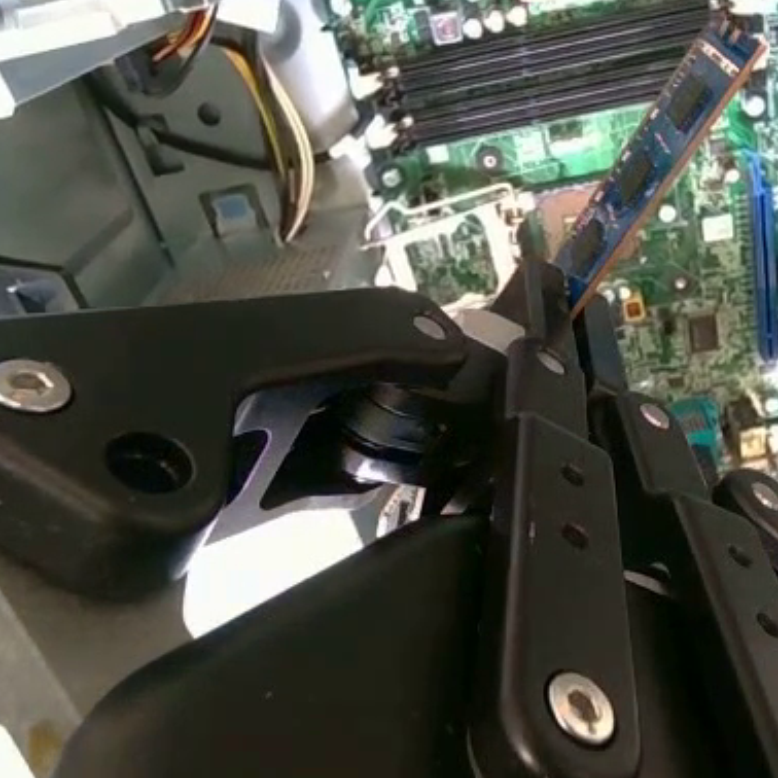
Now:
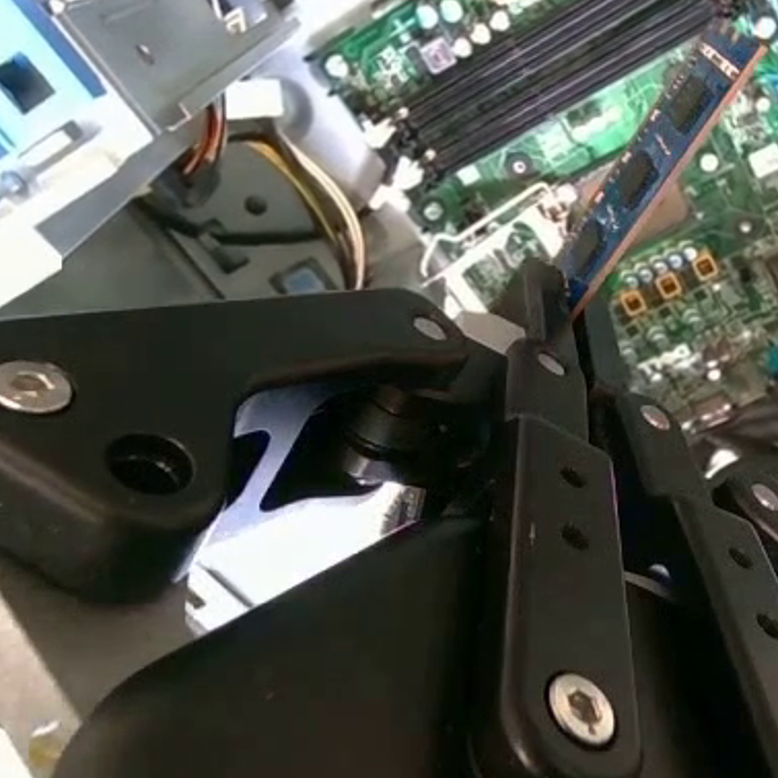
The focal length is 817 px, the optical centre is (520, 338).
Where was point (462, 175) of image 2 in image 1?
[431, 152]
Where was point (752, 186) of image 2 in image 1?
[697, 247]
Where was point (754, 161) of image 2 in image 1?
[706, 225]
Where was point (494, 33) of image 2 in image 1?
[508, 26]
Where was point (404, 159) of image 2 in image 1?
[379, 118]
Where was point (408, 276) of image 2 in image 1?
[349, 235]
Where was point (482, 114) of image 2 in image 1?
[471, 99]
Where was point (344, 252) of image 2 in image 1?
[290, 190]
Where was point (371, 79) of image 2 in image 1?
[371, 28]
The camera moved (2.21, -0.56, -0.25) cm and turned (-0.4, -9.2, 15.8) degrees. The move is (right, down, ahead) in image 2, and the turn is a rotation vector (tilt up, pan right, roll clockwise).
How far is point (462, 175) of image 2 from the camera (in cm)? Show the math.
Match in image 1: (431, 152)
Lens distortion: small
With the camera's turn undone = (431, 152) rotated by (0.4, 9.2, -15.8) degrees = (513, 161)
Shift in x = 513 - 462 = 51 px
Pixels from centre = 513 - 520 = -7 px
Depth = (focal length * move right - pixels from centre * move ahead) / shift = (817 * 2.21 - (-7) * (-0.25)) / 51 = (1805.57 - 1.75) / 51 = 1803.82 / 51 = 35.4 cm
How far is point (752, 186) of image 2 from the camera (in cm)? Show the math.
Match in image 1: (697, 247)
Lens distortion: small
With the camera's turn undone = (697, 247) rotated by (0.4, 9.2, -15.8) degrees = (804, 171)
Shift in x = 804 - 752 = 52 px
Pixels from centre = 804 - 520 = 284 px
Depth = (focal length * move right - pixels from centre * move ahead) / shift = (817 * 2.21 - 284 * (-0.25)) / 52 = (1805.57 - (-71)) / 52 = 1876.57 / 52 = 36.1 cm
